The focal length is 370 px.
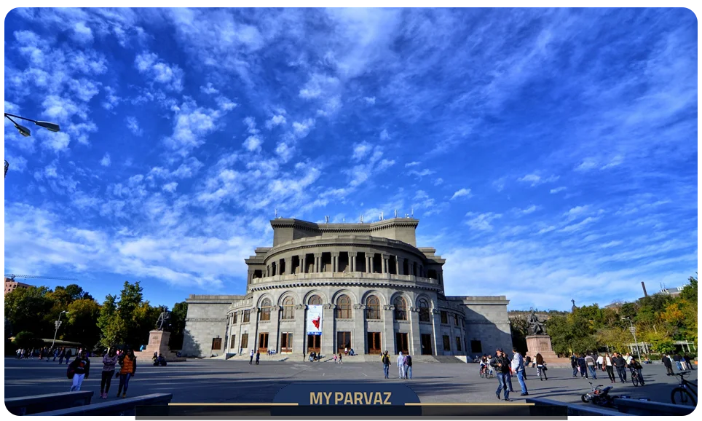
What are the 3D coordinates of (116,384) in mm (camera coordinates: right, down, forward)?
(-10791, 7980, 17016)

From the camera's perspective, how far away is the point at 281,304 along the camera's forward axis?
138 feet

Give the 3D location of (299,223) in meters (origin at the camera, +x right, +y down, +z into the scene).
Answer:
(-8.31, 2.18, 59.97)

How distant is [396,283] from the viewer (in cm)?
4222

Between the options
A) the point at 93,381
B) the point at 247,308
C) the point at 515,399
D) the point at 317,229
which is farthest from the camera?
the point at 317,229

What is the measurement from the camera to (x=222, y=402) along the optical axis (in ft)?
37.4

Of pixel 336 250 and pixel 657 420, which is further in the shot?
pixel 336 250

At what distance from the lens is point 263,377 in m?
20.7

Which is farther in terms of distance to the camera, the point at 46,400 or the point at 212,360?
the point at 212,360

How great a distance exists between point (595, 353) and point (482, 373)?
44.1 metres

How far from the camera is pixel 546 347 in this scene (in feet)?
112

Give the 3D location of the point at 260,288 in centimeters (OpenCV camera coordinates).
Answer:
(-1088, 939, 4444)

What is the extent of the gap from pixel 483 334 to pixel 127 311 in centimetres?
5001

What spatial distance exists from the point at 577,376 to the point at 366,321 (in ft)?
70.8

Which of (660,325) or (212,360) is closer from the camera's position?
(212,360)

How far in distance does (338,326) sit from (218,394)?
90.2ft

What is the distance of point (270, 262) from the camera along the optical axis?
5262cm

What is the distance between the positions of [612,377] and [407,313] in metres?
23.3

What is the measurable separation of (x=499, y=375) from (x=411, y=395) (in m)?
8.66

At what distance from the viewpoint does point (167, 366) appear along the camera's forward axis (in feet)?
96.7

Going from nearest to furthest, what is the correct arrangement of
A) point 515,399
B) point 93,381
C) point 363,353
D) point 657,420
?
point 657,420 < point 515,399 < point 93,381 < point 363,353

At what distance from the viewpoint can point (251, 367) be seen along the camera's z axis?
29.0 meters

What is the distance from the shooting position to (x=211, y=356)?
49.9 meters
